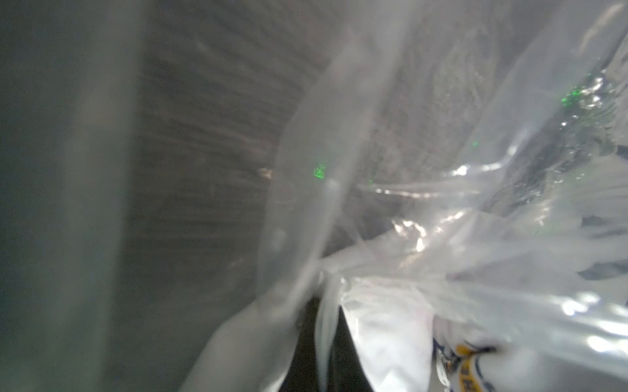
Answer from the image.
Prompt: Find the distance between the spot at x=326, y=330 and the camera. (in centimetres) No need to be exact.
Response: 7 centimetres.

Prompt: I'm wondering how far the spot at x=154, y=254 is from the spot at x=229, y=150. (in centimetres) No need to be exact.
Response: 3 centimetres.

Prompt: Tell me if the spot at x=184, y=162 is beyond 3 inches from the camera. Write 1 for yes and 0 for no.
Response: 0

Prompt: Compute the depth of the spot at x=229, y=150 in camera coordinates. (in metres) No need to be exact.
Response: 0.06 metres.

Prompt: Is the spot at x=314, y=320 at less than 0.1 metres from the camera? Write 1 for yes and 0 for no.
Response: 1

